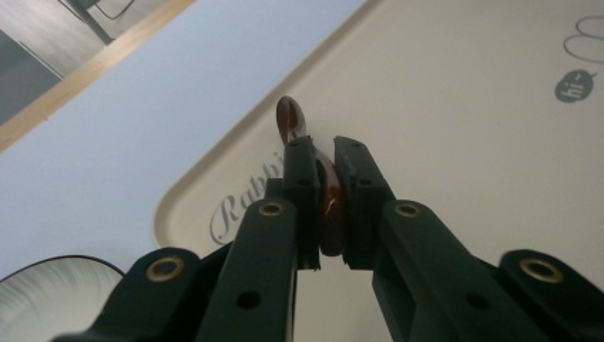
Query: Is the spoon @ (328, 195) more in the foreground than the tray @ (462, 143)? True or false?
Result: true
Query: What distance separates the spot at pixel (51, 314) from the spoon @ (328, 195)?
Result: roughly 21.9 centimetres
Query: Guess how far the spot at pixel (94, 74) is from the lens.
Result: roughly 40.4 centimetres
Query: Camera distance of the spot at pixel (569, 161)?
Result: roughly 18.5 centimetres
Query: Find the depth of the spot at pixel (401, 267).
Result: roughly 6.8 centimetres
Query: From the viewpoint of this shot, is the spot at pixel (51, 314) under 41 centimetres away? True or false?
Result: true
